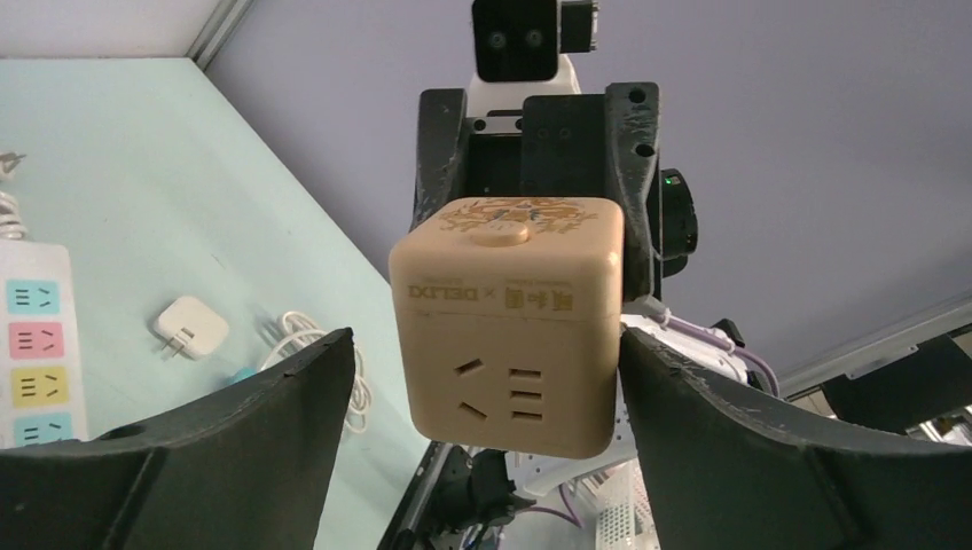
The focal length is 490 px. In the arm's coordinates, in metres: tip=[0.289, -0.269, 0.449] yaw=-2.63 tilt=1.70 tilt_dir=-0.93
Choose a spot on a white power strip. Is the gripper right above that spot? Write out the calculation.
White power strip: at (41, 390)
Going straight down, the gripper lands at: (484, 338)
Offset right in the picture ≈ -0.098 m
Offset up in the picture ≈ 0.147 m (as if seen from straight overhead; perspective puts the point's pixel below the landing spot)
Picture right, in the arm's axes = (cos(yaw), sin(yaw)) = (cos(-2.63), sin(-2.63)) = (-0.872, -0.490)
Picture up, in the arm's axes = (-sin(yaw), cos(yaw)) = (0.490, -0.872)
Move = offset right · picture right + offset up · picture up = -0.098 · (-0.872, -0.490) + 0.147 · (0.490, -0.872) = (0.157, -0.080) m
New position = tip + move = (0.289, -0.269) + (0.157, -0.080) = (0.446, -0.349) m
Distance to move = √(0.157² + (-0.080)²) = 0.176 m
Lined up (within 0.02 m)? 0.176 ≥ 0.02, so no
